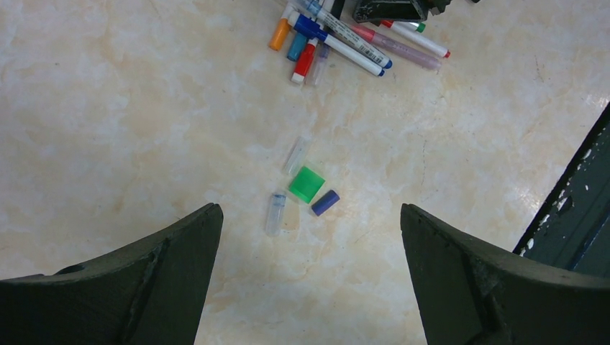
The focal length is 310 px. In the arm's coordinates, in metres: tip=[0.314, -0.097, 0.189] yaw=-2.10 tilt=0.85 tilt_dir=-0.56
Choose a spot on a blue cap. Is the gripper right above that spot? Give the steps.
Blue cap: at (329, 199)
Where the gripper would land: (303, 187)
Gap right in the image ≈ 0.027 m
Gap up in the image ≈ -0.012 m
Image right, in the arm's axes = (cos(yaw), sin(yaw)) = (cos(-2.10), sin(-2.10)) = (-0.505, -0.863)
Image up, in the arm's axes = (-sin(yaw), cos(yaw)) = (0.863, -0.505)
Move = gap right × image right + gap up × image up = 0.027 × (-0.505, -0.863) + (-0.012) × (0.863, -0.505) = (-0.024, -0.017) m
New position = tip + move = (0.314, -0.097) + (-0.024, -0.017) = (0.290, -0.114) m
Distance to move = √((-0.024)² + (-0.017)²) = 0.029 m
Lined up (within 0.02 m)? 0.029 ≥ 0.02, so no
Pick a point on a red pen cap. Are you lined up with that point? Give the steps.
Red pen cap: at (365, 32)
Where the gripper would land: (303, 187)
Gap right in the image ≈ 0.063 m
Gap up in the image ≈ 0.160 m
Image right, in the arm's axes = (cos(yaw), sin(yaw)) = (cos(-2.10), sin(-2.10)) = (-0.505, -0.863)
Image up, in the arm's axes = (-sin(yaw), cos(yaw)) = (0.863, -0.505)
Move = gap right × image right + gap up × image up = 0.063 × (-0.505, -0.863) + 0.160 × (0.863, -0.505) = (0.106, -0.135) m
New position = tip + move = (0.314, -0.097) + (0.106, -0.135) = (0.420, -0.232) m
Distance to move = √(0.106² + (-0.135)²) = 0.172 m
Lined up (within 0.02 m)? 0.172 ≥ 0.02, so no
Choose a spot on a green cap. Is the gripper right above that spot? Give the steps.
Green cap: at (308, 182)
Where the gripper would land: (303, 187)
Gap right in the image ≈ 0.004 m
Gap up in the image ≈ 0.005 m
Image right, in the arm's axes = (cos(yaw), sin(yaw)) = (cos(-2.10), sin(-2.10)) = (-0.505, -0.863)
Image up, in the arm's axes = (-sin(yaw), cos(yaw)) = (0.863, -0.505)
Move = gap right × image right + gap up × image up = 0.004 × (-0.505, -0.863) + 0.005 × (0.863, -0.505) = (0.002, -0.006) m
New position = tip + move = (0.314, -0.097) + (0.002, -0.006) = (0.316, -0.103) m
Distance to move = √(0.002² + (-0.006)²) = 0.006 m
Lined up (within 0.02 m)? 0.006 < 0.02, so yes
